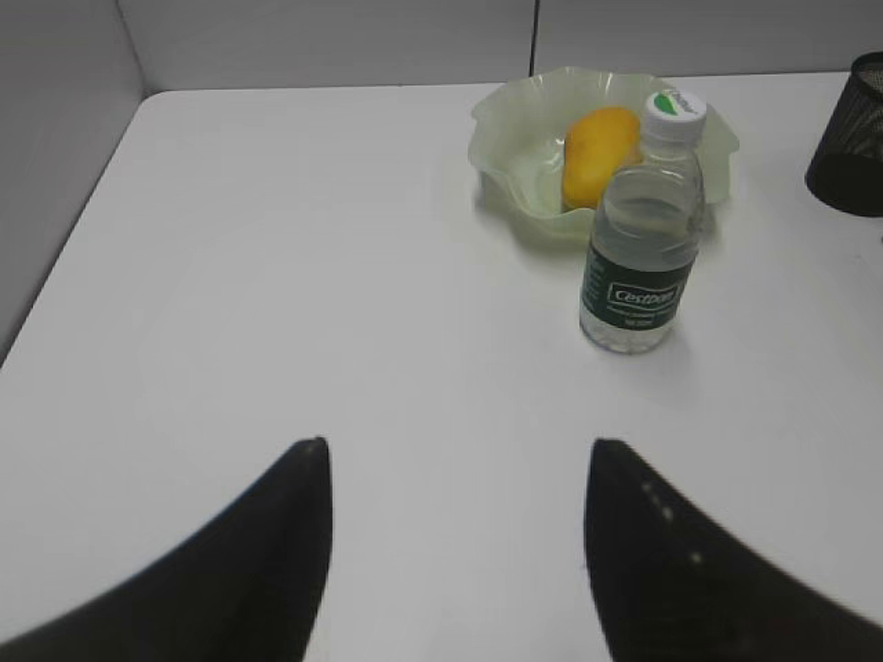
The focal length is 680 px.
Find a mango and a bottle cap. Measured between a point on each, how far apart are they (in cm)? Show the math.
Mango: pixel (602, 141), depth ≈ 53.3 cm
Bottle cap: pixel (672, 117), depth ≈ 34.1 cm
Gap across the image ≈ 3.7 cm
Depth gap = 53.3 - 34.1 = 19.2 cm
Distance = sqrt(gap across the image^2 + depth gap^2) = sqrt(3.7^2 + 19.2^2) = 19.6 cm
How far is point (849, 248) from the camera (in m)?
0.523
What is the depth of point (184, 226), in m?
0.552
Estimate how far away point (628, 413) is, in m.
0.423
